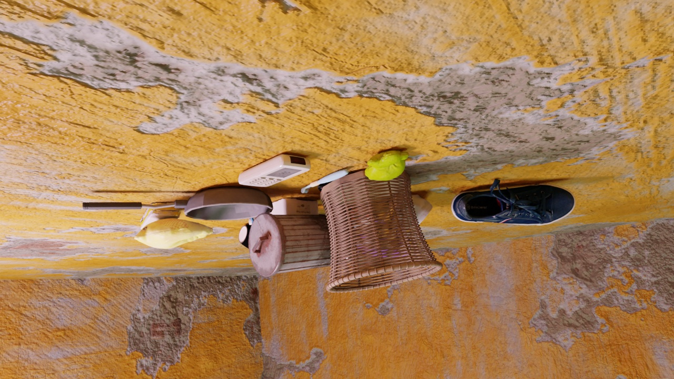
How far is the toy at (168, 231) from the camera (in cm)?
102.9
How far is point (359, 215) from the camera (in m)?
1.220
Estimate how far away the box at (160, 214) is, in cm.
111.2
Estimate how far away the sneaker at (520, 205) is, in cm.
115.3
